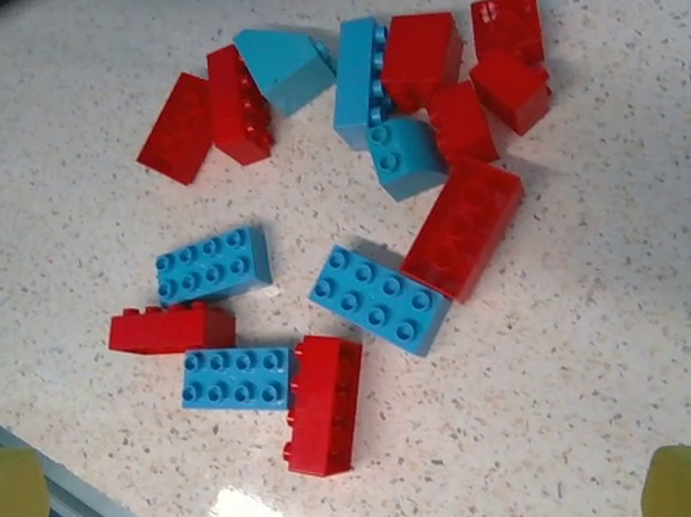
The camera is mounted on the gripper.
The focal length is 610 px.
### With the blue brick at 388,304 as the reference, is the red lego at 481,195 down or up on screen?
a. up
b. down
a.

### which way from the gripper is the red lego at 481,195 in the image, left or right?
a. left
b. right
b.

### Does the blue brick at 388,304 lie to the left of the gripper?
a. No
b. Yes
a.

